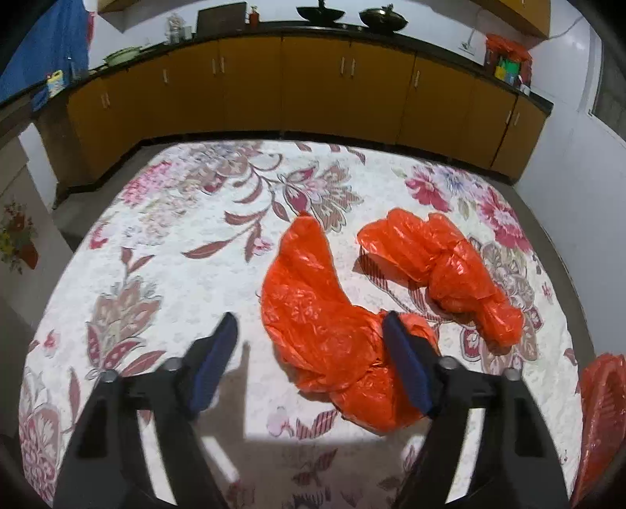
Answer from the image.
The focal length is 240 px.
Depth to point 489,140, please.
A: 8006 mm B: 2270 mm C: 1209 mm D: 4263 mm
=> C
camera to point 313,354 distance pls
A: 13 mm B: 52 mm C: 103 mm D: 26 mm
=> C
Point 278,90 or point 461,280, which one's closer?
A: point 461,280 B: point 278,90
=> A
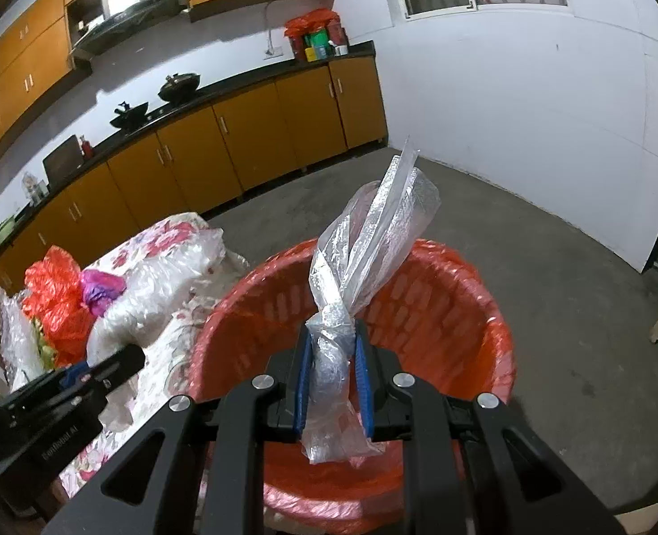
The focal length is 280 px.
Depth to point 165,70, please.
A: 1423 mm B: 809 mm
=> A
camera to point 539,274 distance pls
A: 124 mm B: 777 mm C: 421 mm D: 228 mm
=> B
Point 295,363 or point 537,396, which one's closer?
A: point 537,396 B: point 295,363
=> B
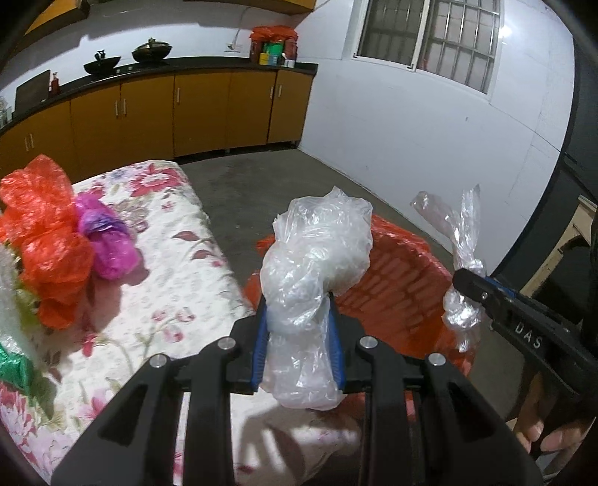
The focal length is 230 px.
Depth to point 237,234, please.
A: 1063 mm B: 409 mm C: 659 mm D: 1715 mm
=> A
camera to point 128,297 distance pls
A: 126 mm B: 180 mm
=> B
Point 408,213 or point 448,126, which one's closer?
A: point 408,213 B: point 448,126
=> B
